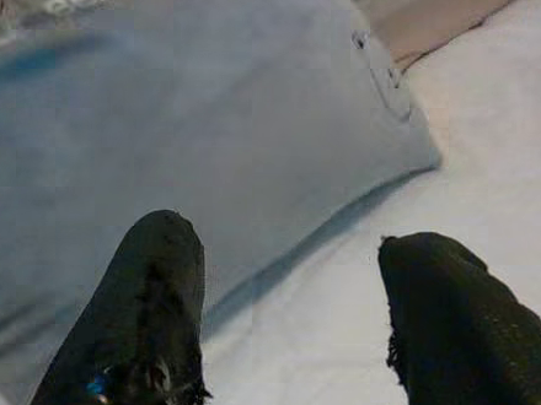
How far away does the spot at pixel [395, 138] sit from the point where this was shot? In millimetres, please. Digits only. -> 430
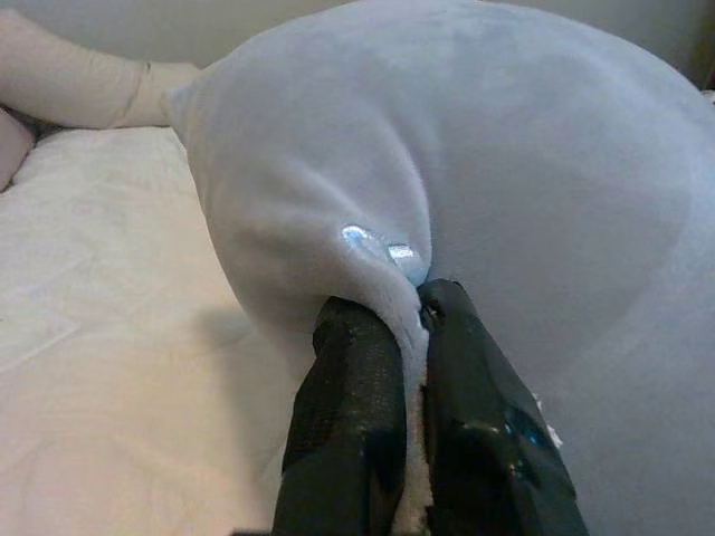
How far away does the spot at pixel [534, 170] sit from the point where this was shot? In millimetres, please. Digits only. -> 112
